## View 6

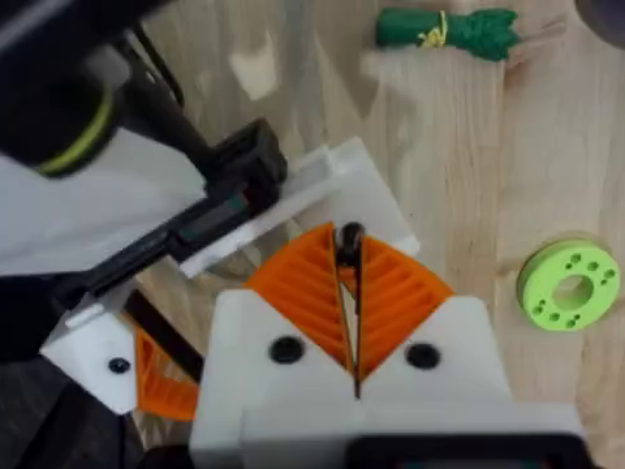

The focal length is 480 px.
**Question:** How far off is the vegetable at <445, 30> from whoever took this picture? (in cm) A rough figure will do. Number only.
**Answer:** 31

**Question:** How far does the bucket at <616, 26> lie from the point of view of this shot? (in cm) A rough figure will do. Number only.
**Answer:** 31

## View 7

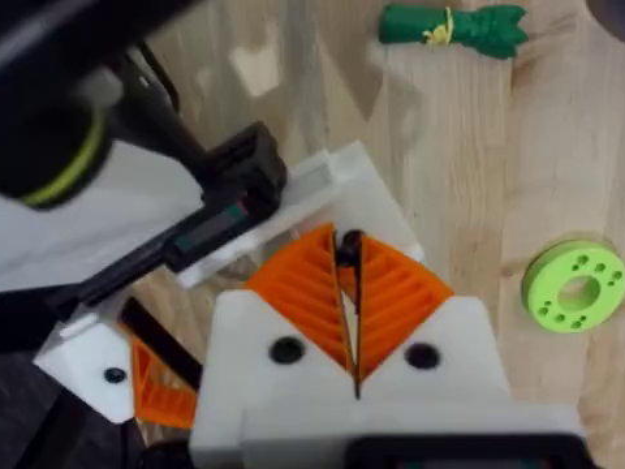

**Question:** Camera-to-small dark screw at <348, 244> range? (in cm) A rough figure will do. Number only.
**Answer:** 20

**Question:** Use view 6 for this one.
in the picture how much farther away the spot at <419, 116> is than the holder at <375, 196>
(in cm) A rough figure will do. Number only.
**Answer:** 17

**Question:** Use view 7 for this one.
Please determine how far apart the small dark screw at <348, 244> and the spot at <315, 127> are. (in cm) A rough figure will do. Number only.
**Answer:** 18

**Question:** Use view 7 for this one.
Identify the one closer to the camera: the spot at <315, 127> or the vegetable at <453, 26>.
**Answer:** vegetable at <453, 26>

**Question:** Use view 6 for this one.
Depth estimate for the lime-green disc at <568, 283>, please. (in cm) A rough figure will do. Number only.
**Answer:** 43

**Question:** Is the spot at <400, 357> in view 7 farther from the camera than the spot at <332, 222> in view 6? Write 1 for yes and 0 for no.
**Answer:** 0

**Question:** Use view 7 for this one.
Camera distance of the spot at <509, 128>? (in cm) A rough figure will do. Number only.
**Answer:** 36

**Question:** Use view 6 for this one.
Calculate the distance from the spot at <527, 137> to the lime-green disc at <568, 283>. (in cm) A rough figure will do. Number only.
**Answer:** 15

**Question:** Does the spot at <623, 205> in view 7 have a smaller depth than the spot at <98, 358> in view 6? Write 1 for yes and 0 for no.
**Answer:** 0

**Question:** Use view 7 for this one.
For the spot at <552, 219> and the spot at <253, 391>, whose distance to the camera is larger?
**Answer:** spot at <552, 219>

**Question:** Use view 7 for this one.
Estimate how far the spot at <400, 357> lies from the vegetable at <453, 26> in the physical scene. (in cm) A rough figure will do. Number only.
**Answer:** 25

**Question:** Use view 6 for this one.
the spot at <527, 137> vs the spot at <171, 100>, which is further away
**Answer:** spot at <527, 137>

